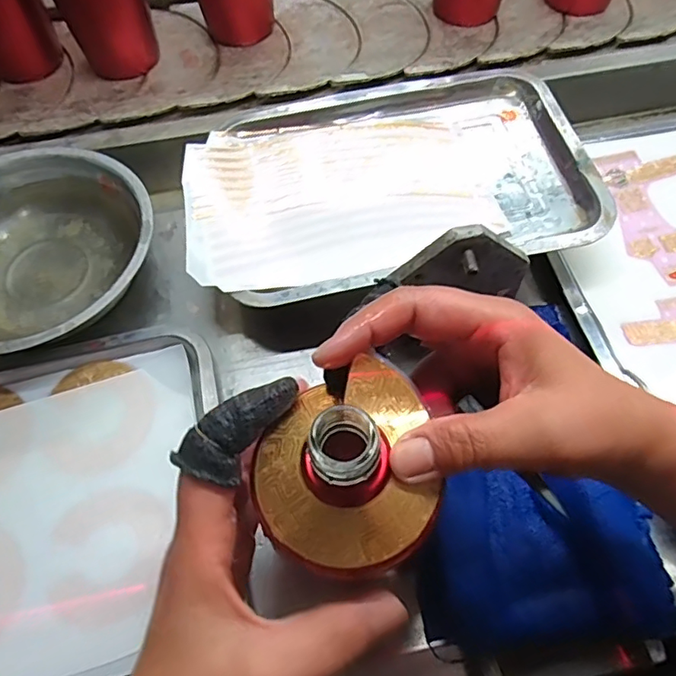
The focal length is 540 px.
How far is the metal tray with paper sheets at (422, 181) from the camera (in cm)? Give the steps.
Opposite edges: (185, 232), (588, 153)
Physical span ≈ 34.0 cm
Apparent span = √((588 - 185)² + (232 - 153)²) = 411 px
Depth = focal length · physical span / apparent span = 540 · 34.0 / 411 = 44.7 cm
